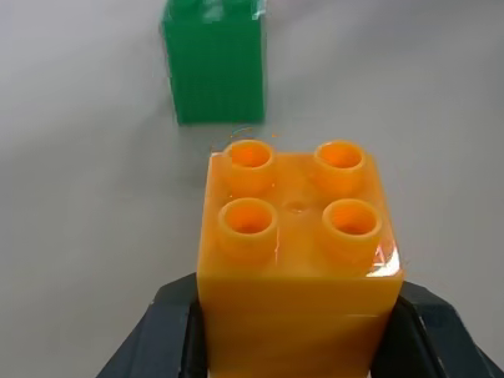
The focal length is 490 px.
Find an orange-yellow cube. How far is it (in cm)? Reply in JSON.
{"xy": [301, 271], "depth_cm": 7.6}
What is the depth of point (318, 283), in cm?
7.6
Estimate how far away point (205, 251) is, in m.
0.080
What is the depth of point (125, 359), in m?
0.067
